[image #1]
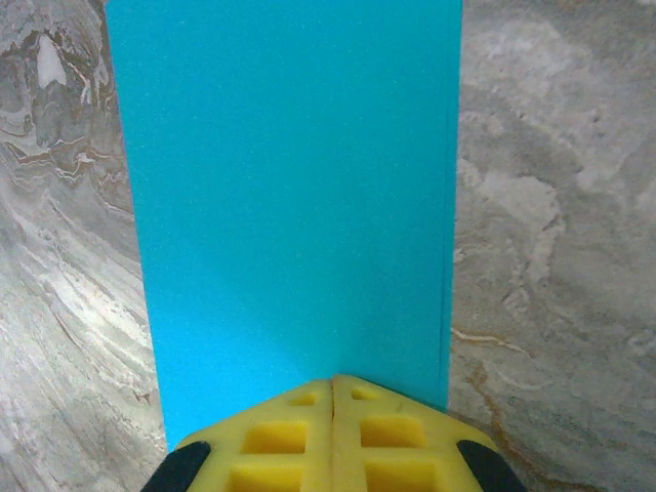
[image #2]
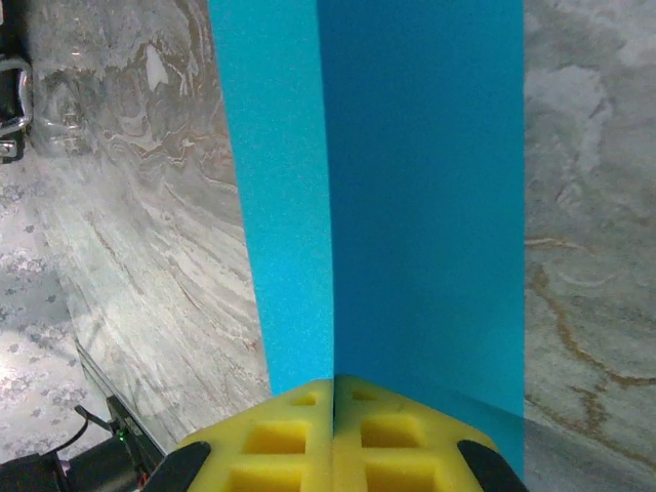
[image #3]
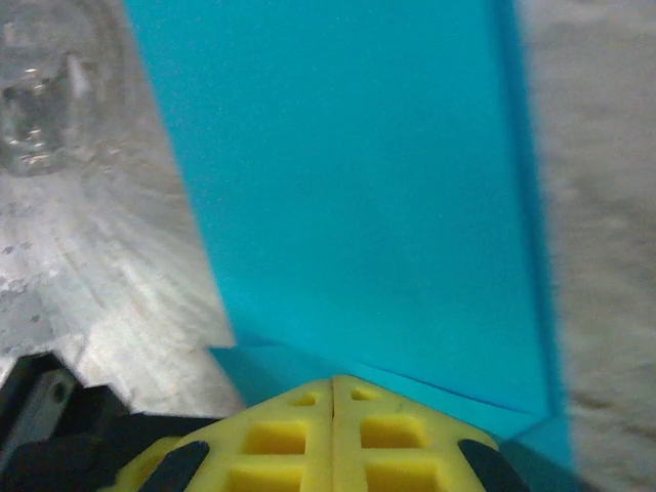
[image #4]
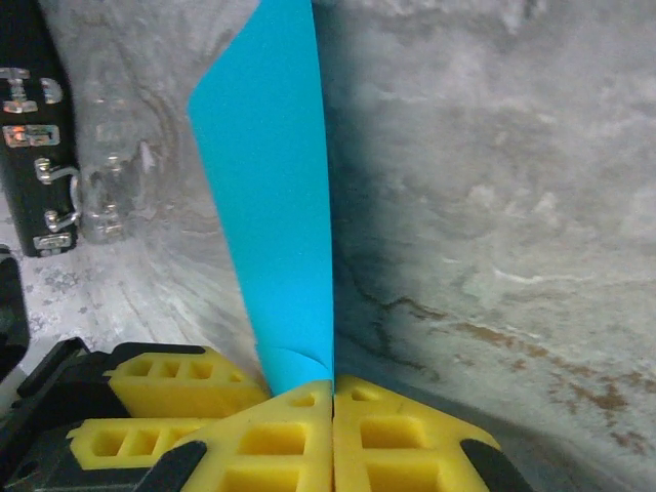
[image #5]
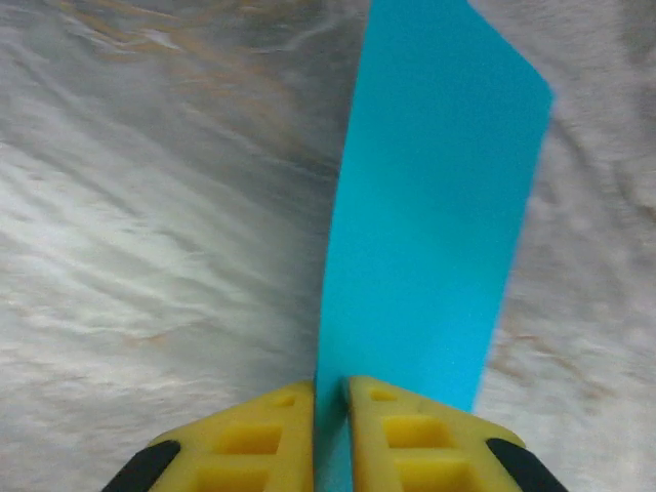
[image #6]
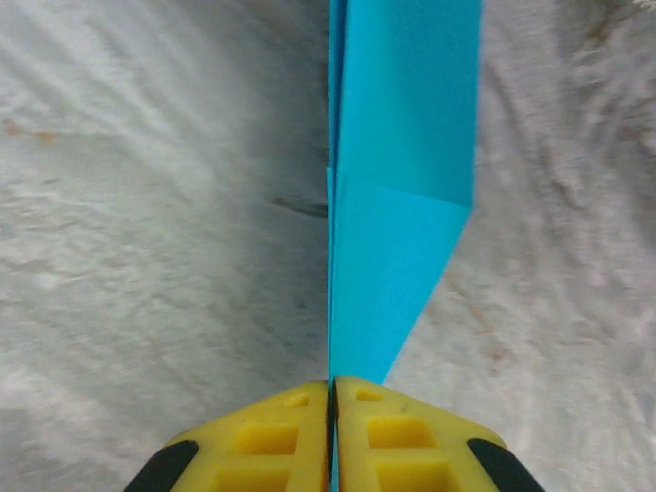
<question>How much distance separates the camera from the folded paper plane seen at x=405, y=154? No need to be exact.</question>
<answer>15 centimeters.</answer>
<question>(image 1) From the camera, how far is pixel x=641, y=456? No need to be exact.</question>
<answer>6 centimeters.</answer>
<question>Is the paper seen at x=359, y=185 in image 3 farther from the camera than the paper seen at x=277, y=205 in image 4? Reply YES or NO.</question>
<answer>NO.</answer>
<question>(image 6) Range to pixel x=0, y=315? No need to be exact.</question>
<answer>11 centimeters.</answer>
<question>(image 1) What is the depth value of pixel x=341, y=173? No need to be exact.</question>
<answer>8 centimeters.</answer>
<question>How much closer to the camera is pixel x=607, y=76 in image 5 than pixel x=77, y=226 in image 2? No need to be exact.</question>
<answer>24 centimeters.</answer>
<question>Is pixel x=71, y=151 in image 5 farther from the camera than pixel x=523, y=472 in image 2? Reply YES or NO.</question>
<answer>YES.</answer>
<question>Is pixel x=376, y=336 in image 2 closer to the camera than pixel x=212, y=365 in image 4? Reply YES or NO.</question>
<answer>YES.</answer>
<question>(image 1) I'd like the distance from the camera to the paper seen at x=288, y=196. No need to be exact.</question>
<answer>9 centimeters.</answer>
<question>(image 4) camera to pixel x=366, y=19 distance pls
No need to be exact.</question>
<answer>9 centimeters.</answer>
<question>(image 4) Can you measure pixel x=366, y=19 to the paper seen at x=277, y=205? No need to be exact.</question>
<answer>6 centimeters.</answer>
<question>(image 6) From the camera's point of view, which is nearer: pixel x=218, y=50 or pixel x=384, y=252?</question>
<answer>Pixel x=218, y=50.</answer>
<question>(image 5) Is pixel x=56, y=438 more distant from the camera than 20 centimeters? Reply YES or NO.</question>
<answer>NO.</answer>
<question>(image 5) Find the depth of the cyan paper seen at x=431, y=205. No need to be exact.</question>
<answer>13 centimeters.</answer>
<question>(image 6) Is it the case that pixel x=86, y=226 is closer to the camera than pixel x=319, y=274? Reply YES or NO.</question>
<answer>YES.</answer>
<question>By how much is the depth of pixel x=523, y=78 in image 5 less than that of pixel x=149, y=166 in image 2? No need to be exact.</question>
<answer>7 centimeters.</answer>
